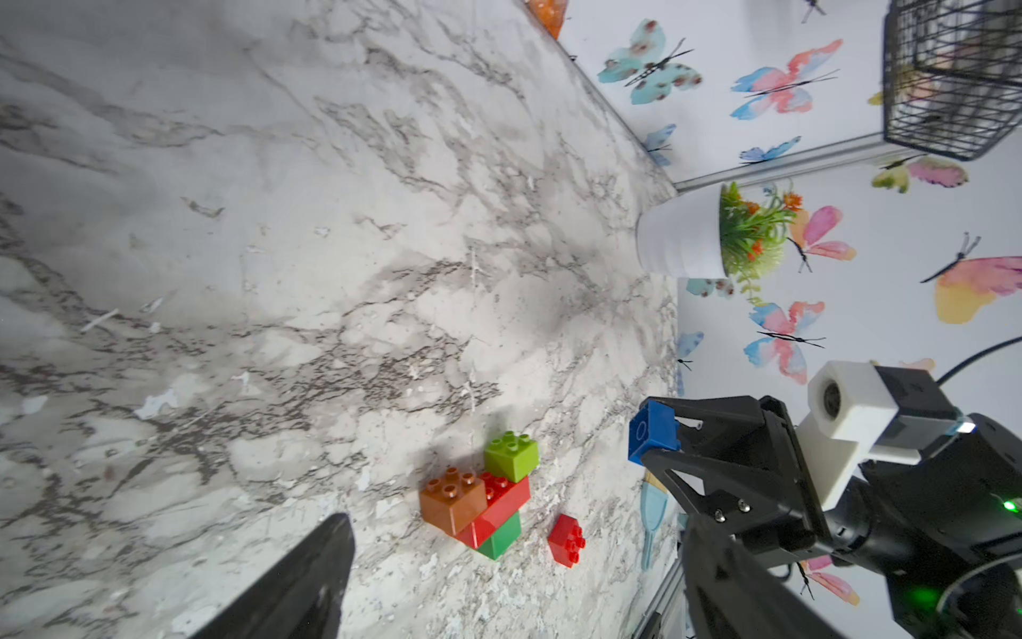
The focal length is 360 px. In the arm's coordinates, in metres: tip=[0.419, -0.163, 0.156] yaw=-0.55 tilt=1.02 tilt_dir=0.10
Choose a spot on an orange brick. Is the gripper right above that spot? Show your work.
Orange brick: pixel (451, 500)
Where the gripper would land: (292, 445)
Gap right in the image ≈ 0.082 m
Gap up in the image ≈ -0.042 m
Image right, in the arm's axes = (cos(yaw), sin(yaw)) = (cos(-0.55), sin(-0.55)) = (0.853, -0.523)
Image up, in the arm's axes = (-sin(yaw), cos(yaw)) = (0.523, 0.853)
Move = gap right * image right + gap up * image up = 0.082 * (0.853, -0.523) + (-0.042) * (0.523, 0.853) = (0.048, -0.079) m
Goal = tip + move = (0.419, -0.163) + (0.048, -0.079) = (0.467, -0.242) m
Length of the move = sqrt(0.048^2 + (-0.079)^2) = 0.092 m
Lined up (within 0.02 m)? 0.092 >= 0.02, so no
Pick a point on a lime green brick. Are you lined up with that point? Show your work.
Lime green brick: pixel (511, 454)
Where the gripper would land: (292, 445)
Gap right in the image ≈ 0.142 m
Gap up in the image ≈ -0.028 m
Image right, in the arm's axes = (cos(yaw), sin(yaw)) = (cos(-0.55), sin(-0.55)) = (0.853, -0.523)
Image up, in the arm's axes = (-sin(yaw), cos(yaw)) = (0.523, 0.853)
Move = gap right * image right + gap up * image up = 0.142 * (0.853, -0.523) + (-0.028) * (0.523, 0.853) = (0.106, -0.098) m
Goal = tip + move = (0.419, -0.163) + (0.106, -0.098) = (0.525, -0.261) m
Length of the move = sqrt(0.106^2 + (-0.098)^2) = 0.144 m
Lined up (within 0.02 m)? 0.144 >= 0.02, so no
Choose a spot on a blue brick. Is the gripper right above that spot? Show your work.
Blue brick: pixel (652, 431)
Where the gripper would land: (292, 445)
Gap right in the image ≈ 0.155 m
Gap up in the image ≈ -0.001 m
Image right, in the arm's axes = (cos(yaw), sin(yaw)) = (cos(-0.55), sin(-0.55)) = (0.853, -0.523)
Image up, in the arm's axes = (-sin(yaw), cos(yaw)) = (0.523, 0.853)
Move = gap right * image right + gap up * image up = 0.155 * (0.853, -0.523) + (-0.001) * (0.523, 0.853) = (0.132, -0.082) m
Goal = tip + move = (0.419, -0.163) + (0.132, -0.082) = (0.551, -0.245) m
Length of the move = sqrt(0.132^2 + (-0.082)^2) = 0.155 m
Lined up (within 0.02 m)? 0.155 >= 0.02, so no
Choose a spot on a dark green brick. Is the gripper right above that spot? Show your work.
Dark green brick: pixel (500, 539)
Where the gripper would land: (292, 445)
Gap right in the image ≈ 0.125 m
Gap up in the image ≈ -0.080 m
Image right, in the arm's axes = (cos(yaw), sin(yaw)) = (cos(-0.55), sin(-0.55)) = (0.853, -0.523)
Image up, in the arm's axes = (-sin(yaw), cos(yaw)) = (0.523, 0.853)
Move = gap right * image right + gap up * image up = 0.125 * (0.853, -0.523) + (-0.080) * (0.523, 0.853) = (0.065, -0.134) m
Goal = tip + move = (0.419, -0.163) + (0.065, -0.134) = (0.484, -0.297) m
Length of the move = sqrt(0.065^2 + (-0.134)^2) = 0.149 m
Lined up (within 0.02 m)? 0.149 >= 0.02, so no
